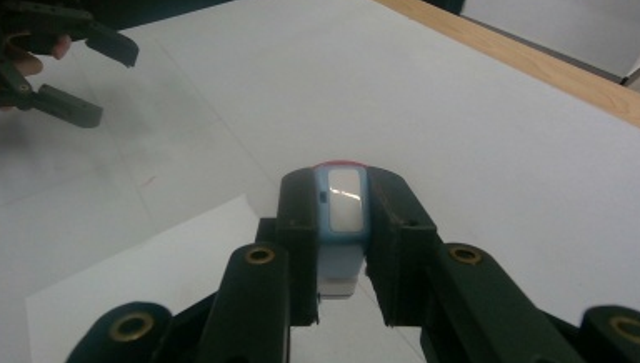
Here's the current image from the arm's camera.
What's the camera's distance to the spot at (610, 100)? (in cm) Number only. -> 38.8
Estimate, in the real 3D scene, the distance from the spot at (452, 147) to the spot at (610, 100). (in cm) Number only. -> 21.5
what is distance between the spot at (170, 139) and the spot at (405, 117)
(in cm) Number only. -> 21.5
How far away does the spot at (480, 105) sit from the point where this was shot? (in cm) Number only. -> 35.1
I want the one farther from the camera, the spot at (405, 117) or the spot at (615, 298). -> spot at (405, 117)
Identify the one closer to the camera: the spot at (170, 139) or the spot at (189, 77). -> spot at (170, 139)
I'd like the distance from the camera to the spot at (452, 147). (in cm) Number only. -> 31.1
